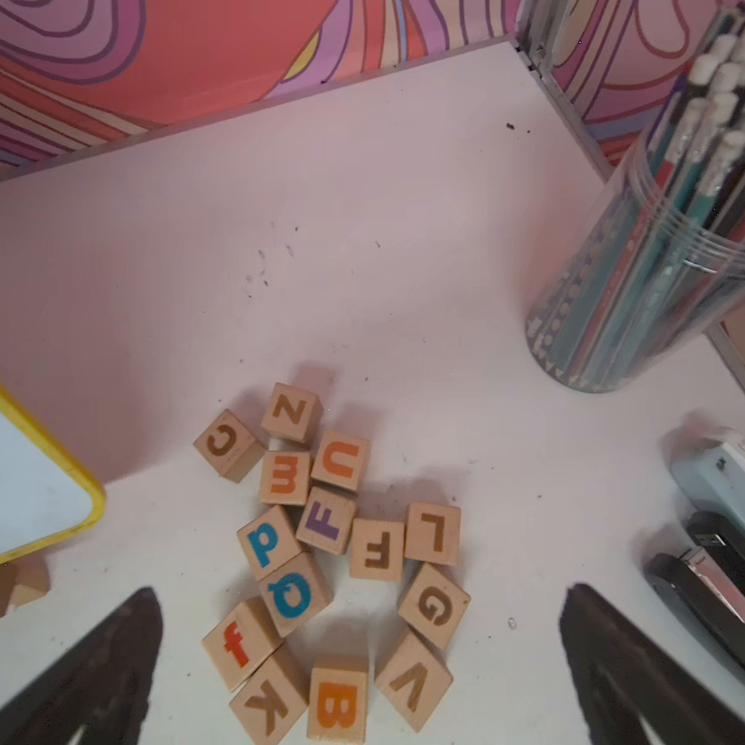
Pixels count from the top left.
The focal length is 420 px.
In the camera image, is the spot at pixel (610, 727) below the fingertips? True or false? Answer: True.
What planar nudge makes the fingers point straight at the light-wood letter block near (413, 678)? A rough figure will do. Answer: I'd say 0.02 metres to the right and 0.14 metres down.
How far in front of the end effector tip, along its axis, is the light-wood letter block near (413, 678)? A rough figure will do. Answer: Something like 0.06 metres.
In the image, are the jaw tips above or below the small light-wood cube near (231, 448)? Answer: In the image, the jaw tips are below the small light-wood cube near (231, 448).
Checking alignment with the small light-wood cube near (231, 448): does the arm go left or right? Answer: For the small light-wood cube near (231, 448), it's left.
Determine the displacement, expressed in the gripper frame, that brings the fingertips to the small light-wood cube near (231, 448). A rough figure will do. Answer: Using the gripper's own axes, the move from the fingertips to the small light-wood cube near (231, 448) is 0.09 metres to the left, 0.07 metres down and 0.15 metres forward.
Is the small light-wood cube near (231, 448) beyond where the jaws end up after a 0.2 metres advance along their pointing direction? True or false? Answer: False.
